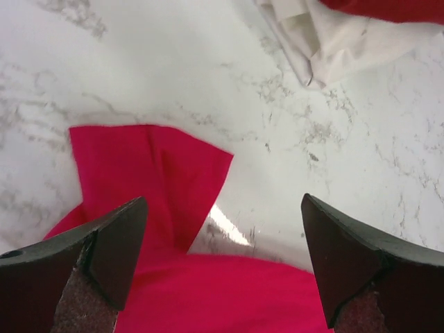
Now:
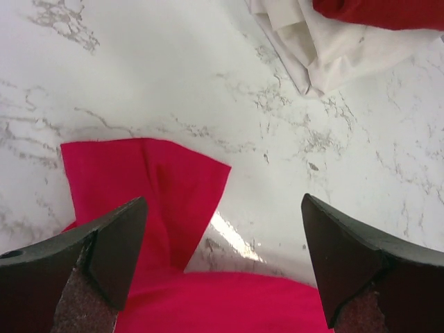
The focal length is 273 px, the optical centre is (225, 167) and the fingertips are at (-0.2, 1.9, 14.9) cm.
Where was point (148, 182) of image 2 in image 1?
[152, 167]
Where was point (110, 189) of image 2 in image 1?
[116, 173]
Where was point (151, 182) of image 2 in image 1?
[156, 168]
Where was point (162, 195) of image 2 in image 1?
[166, 180]
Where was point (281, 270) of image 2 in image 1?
[280, 256]
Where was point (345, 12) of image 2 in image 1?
[349, 4]
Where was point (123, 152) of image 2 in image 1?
[129, 137]
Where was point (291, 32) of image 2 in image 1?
[295, 23]
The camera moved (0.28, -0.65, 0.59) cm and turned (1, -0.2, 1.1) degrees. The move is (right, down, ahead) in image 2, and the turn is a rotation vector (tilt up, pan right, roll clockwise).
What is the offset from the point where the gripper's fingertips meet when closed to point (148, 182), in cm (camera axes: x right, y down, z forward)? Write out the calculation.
Same point in image 1: (152, 167)
Lens distortion: small
Corrected for the turn = (152, 167) rotated by (-1, 0.2, -1.1) degrees = (153, 173)
Disparity in y = 173 - 182 = -9 px, too small to triangulate
Estimated depth ≈ 21.1 cm
Right of the camera = (x - centre x) · depth / focal length = (148 - 225) · 21.1 / 273 = -6.0 cm
Down from the camera = (y - centre y) · depth / focal length = (182 - 167) · 21.1 / 273 = 1.2 cm
Offset = (right, down, depth) - fingertips = (-6.0, 1.2, 21.1) - (-0.2, 1.9, 14.9) = (-5.8, -0.7, 6.2) cm
Would the fingertips close on that exact spot? no
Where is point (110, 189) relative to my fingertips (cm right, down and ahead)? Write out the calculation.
Same point in image 1: (116, 173)
Lens distortion: small
Corrected for the turn = (116, 173) rotated by (-1, 0.2, -1.1) degrees = (117, 180)
Disparity in y = 180 - 189 = -9 px, too small to triangulate
Estimated depth ≈ 20.0 cm
Right of the camera = (x - centre x) · depth / focal length = (110 - 225) · 20.0 / 273 = -8.4 cm
Down from the camera = (y - centre y) · depth / focal length = (189 - 167) · 20.0 / 273 = 1.6 cm
Offset = (right, down, depth) - fingertips = (-8.4, 1.6, 20.0) - (-0.2, 1.9, 14.9) = (-8.2, -0.3, 5.1) cm
Would the fingertips close on that exact spot? no
